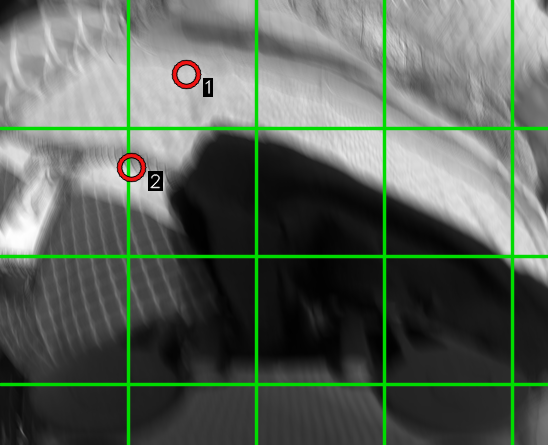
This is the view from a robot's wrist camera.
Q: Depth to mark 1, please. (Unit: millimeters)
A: 324 millimetres
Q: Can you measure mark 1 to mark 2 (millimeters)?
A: 235 millimetres
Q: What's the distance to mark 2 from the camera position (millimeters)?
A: 194 millimetres
